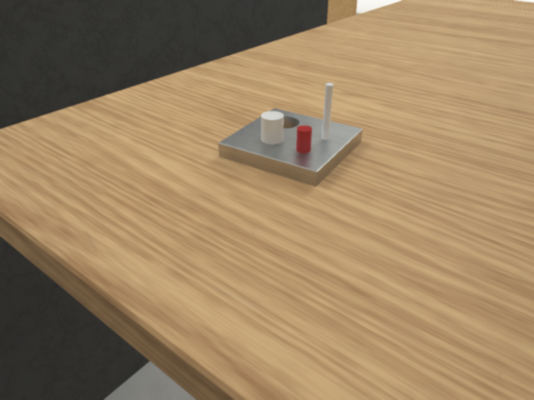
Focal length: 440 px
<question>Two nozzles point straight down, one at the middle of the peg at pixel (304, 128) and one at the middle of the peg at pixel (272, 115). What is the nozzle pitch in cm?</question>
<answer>approximately 3.0 cm</answer>
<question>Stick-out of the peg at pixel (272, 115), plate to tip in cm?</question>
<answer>approximately 2.0 cm</answer>
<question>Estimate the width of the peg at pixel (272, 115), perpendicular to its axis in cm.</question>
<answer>approximately 1.7 cm</answer>
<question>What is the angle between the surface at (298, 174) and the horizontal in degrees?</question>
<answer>approximately 90°</answer>
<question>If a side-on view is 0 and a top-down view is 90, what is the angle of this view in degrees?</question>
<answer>approximately 33°</answer>
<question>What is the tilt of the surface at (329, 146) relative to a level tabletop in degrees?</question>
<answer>approximately 0°</answer>
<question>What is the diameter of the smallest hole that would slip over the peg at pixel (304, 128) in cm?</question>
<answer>approximately 1.1 cm</answer>
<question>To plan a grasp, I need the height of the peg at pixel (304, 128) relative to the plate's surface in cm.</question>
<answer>approximately 1.8 cm</answer>
